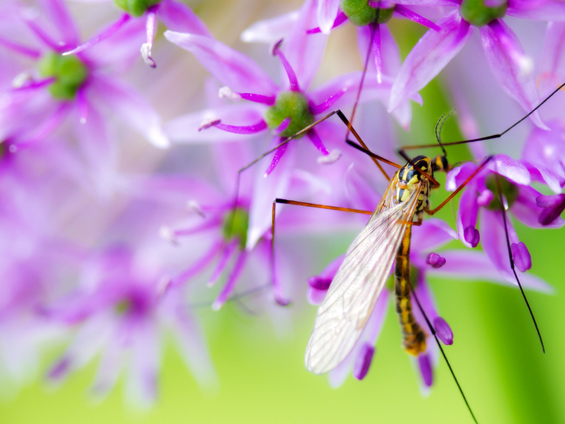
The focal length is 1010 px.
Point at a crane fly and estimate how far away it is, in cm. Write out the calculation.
Location: (377, 268)
Edges: (326, 371), (429, 158)
Apparent span = √((429 - 326)² + (371 - 158)²) = 237 px
True span ≈ 1.7 cm
Distance from the camera = focal length × true span / apparent span = 1010 × 1.7 / 237 = 7.2 cm
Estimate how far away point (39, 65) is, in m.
0.075
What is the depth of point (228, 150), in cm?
7.7
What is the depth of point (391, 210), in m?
0.074
